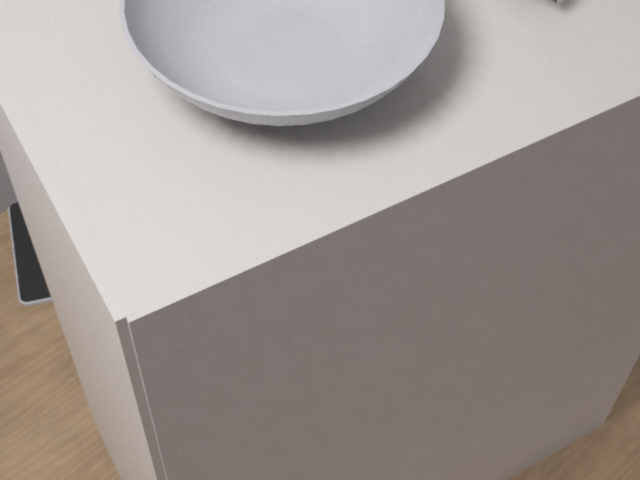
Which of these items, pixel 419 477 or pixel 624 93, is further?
pixel 419 477

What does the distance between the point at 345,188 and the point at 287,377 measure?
0.483 ft

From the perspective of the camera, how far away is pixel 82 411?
1148 mm

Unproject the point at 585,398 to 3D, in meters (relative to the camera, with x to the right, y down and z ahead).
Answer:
(0.264, 0.157, 1.038)

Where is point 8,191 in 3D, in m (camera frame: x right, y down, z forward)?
(-0.509, -0.079, 1.710)

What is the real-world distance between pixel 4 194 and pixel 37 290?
20.76 inches

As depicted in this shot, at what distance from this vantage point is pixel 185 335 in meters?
0.568

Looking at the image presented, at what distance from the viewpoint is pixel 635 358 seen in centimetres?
102.6

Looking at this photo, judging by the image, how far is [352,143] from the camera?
606 mm

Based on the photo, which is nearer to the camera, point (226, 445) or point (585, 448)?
point (226, 445)

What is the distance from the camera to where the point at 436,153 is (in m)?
0.602

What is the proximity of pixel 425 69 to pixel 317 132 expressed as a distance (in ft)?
0.279

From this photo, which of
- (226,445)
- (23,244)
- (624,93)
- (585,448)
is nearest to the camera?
(624,93)

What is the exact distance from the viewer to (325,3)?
0.669 meters

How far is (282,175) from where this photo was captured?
591mm

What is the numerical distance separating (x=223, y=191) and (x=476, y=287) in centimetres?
21.6

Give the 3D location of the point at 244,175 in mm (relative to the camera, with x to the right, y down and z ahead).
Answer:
(-43, -36, 590)

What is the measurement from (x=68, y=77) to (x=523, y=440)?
2.009 feet

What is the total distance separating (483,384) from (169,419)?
1.062 feet

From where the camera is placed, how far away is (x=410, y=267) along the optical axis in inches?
25.36

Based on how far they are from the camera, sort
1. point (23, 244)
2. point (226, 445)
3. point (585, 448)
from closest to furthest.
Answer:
point (226, 445)
point (585, 448)
point (23, 244)

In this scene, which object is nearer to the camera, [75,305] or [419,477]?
[75,305]

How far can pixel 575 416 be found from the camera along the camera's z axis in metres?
1.067
